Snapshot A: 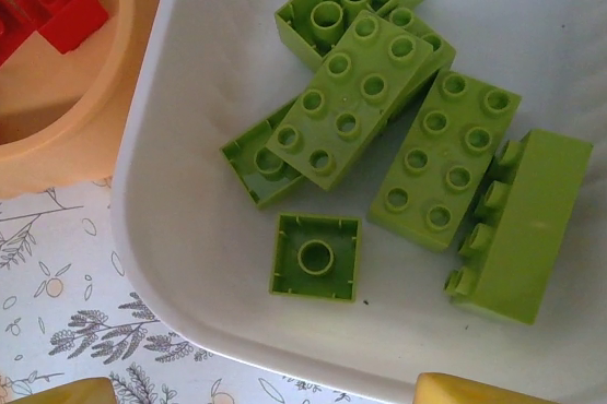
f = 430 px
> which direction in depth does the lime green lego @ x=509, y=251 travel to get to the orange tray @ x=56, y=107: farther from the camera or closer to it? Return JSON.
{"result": "farther"}
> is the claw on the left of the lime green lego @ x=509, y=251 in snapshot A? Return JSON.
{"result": true}
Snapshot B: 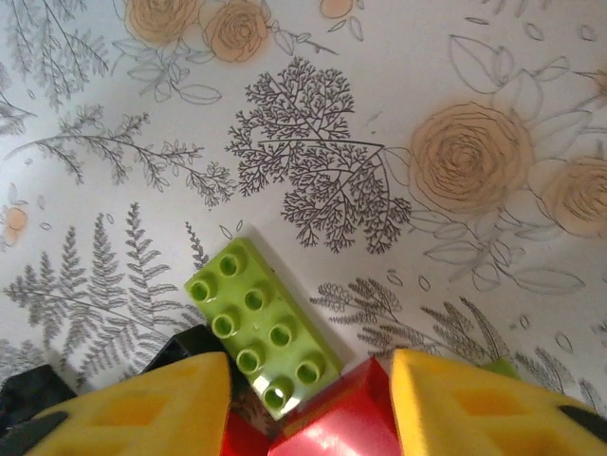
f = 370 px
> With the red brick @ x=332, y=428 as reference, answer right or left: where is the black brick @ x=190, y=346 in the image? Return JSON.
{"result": "left"}
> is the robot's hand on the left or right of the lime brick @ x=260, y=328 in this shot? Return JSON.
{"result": "right"}
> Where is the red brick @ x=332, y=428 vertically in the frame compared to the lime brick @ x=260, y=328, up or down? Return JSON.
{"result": "down"}
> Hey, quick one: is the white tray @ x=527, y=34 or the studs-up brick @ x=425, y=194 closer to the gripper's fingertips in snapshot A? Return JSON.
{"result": "studs-up brick"}
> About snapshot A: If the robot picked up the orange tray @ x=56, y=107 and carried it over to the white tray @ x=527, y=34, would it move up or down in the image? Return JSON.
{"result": "up"}
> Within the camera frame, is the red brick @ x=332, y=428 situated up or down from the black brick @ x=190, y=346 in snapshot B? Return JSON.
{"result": "down"}
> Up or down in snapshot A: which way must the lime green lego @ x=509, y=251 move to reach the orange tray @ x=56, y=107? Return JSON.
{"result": "up"}
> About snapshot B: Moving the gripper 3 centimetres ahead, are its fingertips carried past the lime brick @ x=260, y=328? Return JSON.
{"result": false}
